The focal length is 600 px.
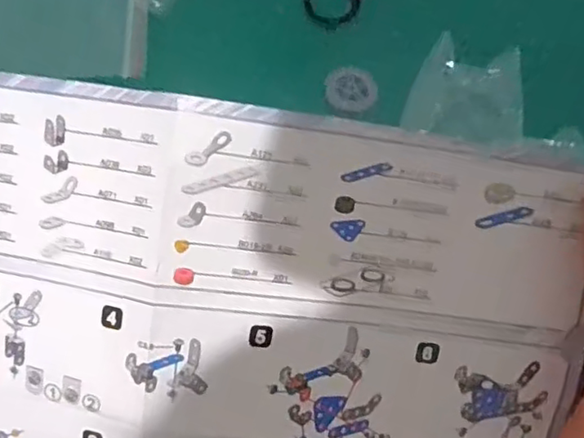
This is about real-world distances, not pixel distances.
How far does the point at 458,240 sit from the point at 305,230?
0.041m

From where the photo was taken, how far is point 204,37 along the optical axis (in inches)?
15.75

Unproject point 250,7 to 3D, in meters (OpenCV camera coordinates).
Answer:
(-0.029, -0.137, 0.416)

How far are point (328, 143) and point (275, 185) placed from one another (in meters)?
0.016

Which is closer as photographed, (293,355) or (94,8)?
(293,355)

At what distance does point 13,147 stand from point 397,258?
102 millimetres

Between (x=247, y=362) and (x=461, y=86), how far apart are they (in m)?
0.281

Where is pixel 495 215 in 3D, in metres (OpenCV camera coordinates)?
(0.052, 0.000, 0.161)

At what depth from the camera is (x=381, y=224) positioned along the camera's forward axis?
0.156m

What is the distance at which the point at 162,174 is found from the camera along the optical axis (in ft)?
0.473

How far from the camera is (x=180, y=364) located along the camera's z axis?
0.496 feet

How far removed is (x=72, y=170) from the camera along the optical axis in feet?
0.491

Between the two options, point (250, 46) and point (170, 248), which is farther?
point (250, 46)

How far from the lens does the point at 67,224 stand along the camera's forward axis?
5.97 inches

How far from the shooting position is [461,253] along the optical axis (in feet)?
0.530

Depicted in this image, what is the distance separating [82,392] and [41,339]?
0.059 feet

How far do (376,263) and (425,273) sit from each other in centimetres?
1.4

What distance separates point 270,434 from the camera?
6.26 inches

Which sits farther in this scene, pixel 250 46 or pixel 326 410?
pixel 250 46

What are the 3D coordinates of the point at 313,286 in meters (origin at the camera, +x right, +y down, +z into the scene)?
(0.005, 0.018, 0.156)

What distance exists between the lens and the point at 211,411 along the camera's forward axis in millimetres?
155
